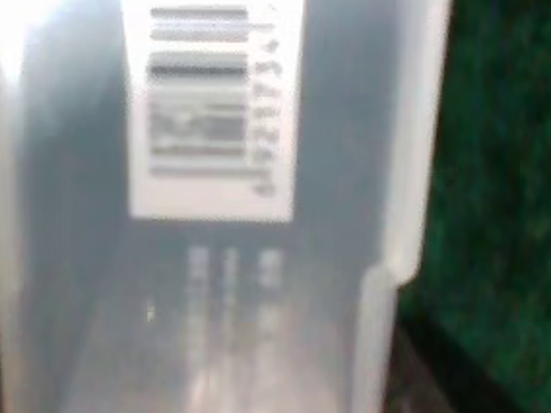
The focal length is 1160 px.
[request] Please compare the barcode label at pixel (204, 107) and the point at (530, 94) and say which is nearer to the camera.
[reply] barcode label at pixel (204, 107)
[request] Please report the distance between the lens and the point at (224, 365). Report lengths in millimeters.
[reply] 100
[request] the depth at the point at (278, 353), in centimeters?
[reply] 9.9
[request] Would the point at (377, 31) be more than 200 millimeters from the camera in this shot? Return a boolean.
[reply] False
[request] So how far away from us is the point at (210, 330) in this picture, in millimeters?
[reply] 99
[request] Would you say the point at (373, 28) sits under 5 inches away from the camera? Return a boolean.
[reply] True
